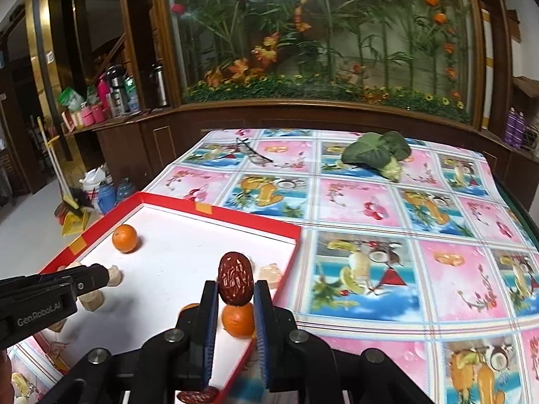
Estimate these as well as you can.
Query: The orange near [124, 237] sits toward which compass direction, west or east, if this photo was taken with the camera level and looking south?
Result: East
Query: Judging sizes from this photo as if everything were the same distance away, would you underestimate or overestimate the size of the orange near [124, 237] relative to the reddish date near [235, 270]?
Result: Underestimate
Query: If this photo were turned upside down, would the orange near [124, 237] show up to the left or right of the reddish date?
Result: Right
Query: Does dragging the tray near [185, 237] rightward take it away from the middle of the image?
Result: No
